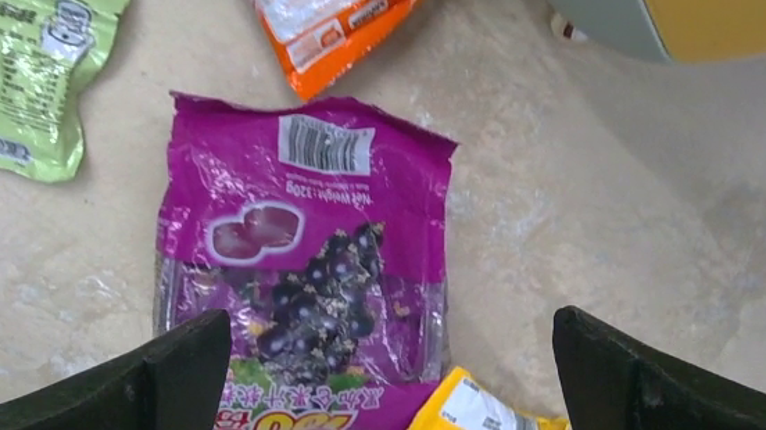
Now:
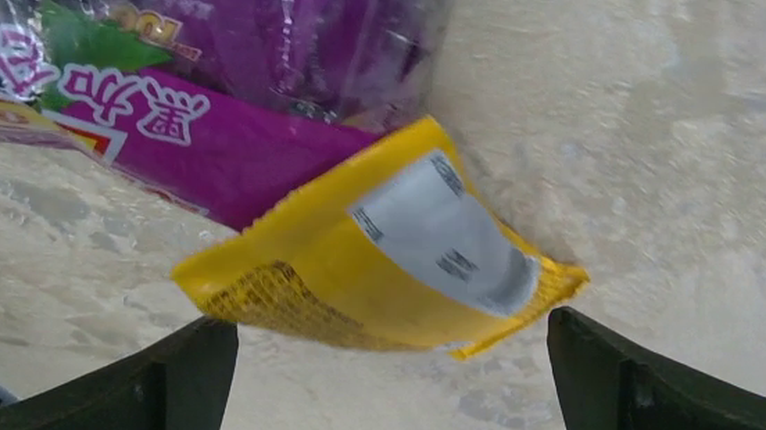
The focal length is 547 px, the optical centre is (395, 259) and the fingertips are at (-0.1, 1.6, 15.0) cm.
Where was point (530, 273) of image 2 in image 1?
[532, 424]
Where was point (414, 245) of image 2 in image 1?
[470, 419]
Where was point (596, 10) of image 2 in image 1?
[501, 298]
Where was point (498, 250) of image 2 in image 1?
[508, 413]
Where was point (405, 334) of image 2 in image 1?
out of view
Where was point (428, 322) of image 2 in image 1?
out of view
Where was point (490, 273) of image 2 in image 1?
[509, 426]
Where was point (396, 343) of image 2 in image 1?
out of view
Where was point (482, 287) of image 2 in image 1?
out of view
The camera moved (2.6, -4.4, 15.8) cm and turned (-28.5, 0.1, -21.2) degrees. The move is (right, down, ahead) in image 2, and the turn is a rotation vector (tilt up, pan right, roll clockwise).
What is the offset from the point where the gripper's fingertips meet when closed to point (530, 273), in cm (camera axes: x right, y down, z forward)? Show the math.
Match in image 1: (532, 424)
Lens distortion: small
Corrected for the turn = (532, 424) rotated by (28.5, -0.1, 21.2) degrees = (509, 189)
Shift in y = 189 - 273 = -84 px
Pixels from centre = 189 - 259 = -70 px
Depth = (focal length × move down - pixels from centre × move ahead) / shift = (547 × (-4.4) - (-70) × 15.8) / (-84) = (-2406.8 - (-1106)) / (-84) = -1300.8 / (-84) = 15.5 cm
Right of the camera = (x - centre x) × depth / focal length = (530 - 395) × 15.5 / 547 = 3.8 cm
Down from the camera = (y - centre y) × depth / focal length = (273 - 259) × 15.5 / 547 = 0.4 cm
Offset = (right, down, depth) - fingertips = (3.8, 0.4, 15.5) - (-0.1, 1.6, 15.0) = (3.9, -1.2, 0.5) cm
Would closing now pinch that exact spot? maybe
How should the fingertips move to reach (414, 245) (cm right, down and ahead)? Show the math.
Match in image 1: (470, 419)
Lens distortion: small
Corrected for the turn = (470, 419) rotated by (28.5, -0.1, 21.2) degrees = (456, 163)
Shift in y = 163 - 245 = -82 px
Pixels from centre = 163 - 259 = -96 px
Depth = (focal length × move down - pixels from centre × move ahead) / shift = (547 × (-4.4) - (-96) × 15.8) / (-82) = (-2406.8 - (-1516.8)) / (-82) = -890 / (-82) = 10.9 cm
Right of the camera = (x - centre x) × depth / focal length = (414 - 395) × 10.9 / 547 = 0.4 cm
Down from the camera = (y - centre y) × depth / focal length = (245 - 259) × 10.9 / 547 = -0.3 cm
Offset = (right, down, depth) - fingertips = (0.4, -0.3, 10.9) - (-0.1, 1.6, 15.0) = (0.5, -1.9, -4.1) cm
Would closing now pinch that exact spot? no
